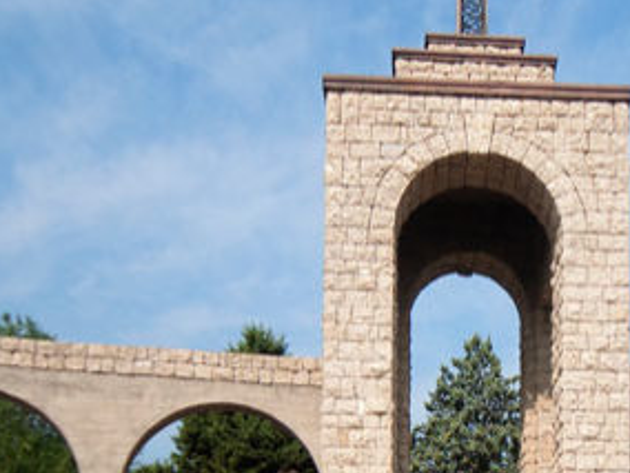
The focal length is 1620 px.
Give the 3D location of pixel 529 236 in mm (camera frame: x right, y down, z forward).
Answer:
(2830, 1, 21245)

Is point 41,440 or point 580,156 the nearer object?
point 580,156

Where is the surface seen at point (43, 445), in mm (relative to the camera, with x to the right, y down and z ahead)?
(-5312, 4095, 32510)

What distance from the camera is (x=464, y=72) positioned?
19.4 metres

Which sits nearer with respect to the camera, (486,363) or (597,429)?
(597,429)

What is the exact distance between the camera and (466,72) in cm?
1939

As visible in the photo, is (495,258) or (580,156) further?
(495,258)

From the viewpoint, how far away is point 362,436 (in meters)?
17.2

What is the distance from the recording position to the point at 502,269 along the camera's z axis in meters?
21.7

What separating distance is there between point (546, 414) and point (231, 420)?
11106 millimetres

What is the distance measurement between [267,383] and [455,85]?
4537 mm

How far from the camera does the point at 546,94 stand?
17851 mm

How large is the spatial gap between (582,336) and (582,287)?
53 cm

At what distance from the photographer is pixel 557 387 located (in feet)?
57.6

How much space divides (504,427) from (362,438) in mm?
21368

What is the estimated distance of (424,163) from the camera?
17.8m

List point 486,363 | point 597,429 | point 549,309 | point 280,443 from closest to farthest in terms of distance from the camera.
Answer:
1. point 597,429
2. point 549,309
3. point 280,443
4. point 486,363

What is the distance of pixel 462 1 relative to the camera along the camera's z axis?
20.0 meters

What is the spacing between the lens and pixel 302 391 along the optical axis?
2000 cm

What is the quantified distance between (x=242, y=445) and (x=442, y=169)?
12.5 m

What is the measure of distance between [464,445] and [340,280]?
21.0 m

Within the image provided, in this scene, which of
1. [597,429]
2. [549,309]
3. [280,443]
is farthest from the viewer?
[280,443]

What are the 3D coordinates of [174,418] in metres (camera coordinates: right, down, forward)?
(-1.70, 2.21, 19.96)
